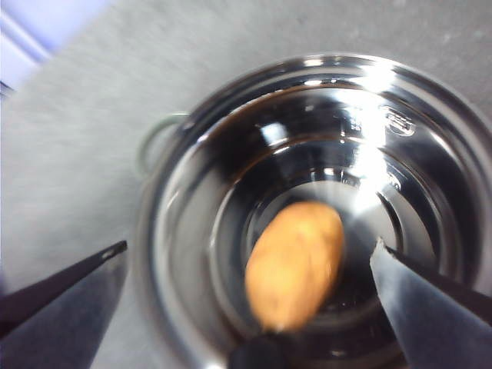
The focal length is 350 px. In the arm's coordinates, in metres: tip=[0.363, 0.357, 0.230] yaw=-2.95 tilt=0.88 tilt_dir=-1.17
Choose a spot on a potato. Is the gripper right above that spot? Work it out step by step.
Potato: at (294, 261)
Going straight down, the gripper lands at: (289, 296)
Error right in the image ~ 0.004 m
Error up in the image ~ 0.022 m
Image right, in the arm's axes = (cos(yaw), sin(yaw)) = (cos(-2.95), sin(-2.95)) = (-0.982, -0.190)
Image up, in the arm's axes = (-sin(yaw), cos(yaw)) = (0.190, -0.982)
Move = error right * image right + error up * image up = 0.004 * (-0.982, -0.190) + 0.022 * (0.190, -0.982) = (0.000, -0.022) m
Target = tip + move = (0.363, 0.357) + (0.000, -0.022) = (0.363, 0.335) m
Distance to move = sqrt(0.000**2 + (-0.022)**2) = 0.022 m
Lined up (within 0.02 m)? 0.022 >= 0.02, so no
